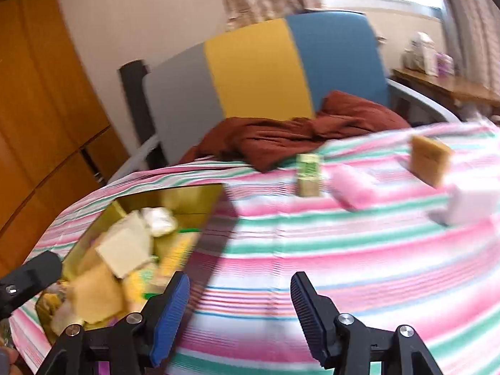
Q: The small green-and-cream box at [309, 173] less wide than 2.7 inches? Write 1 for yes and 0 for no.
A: 1
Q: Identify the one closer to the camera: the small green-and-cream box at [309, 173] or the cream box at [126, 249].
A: cream box
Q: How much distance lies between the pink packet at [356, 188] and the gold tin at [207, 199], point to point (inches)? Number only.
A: 7.6
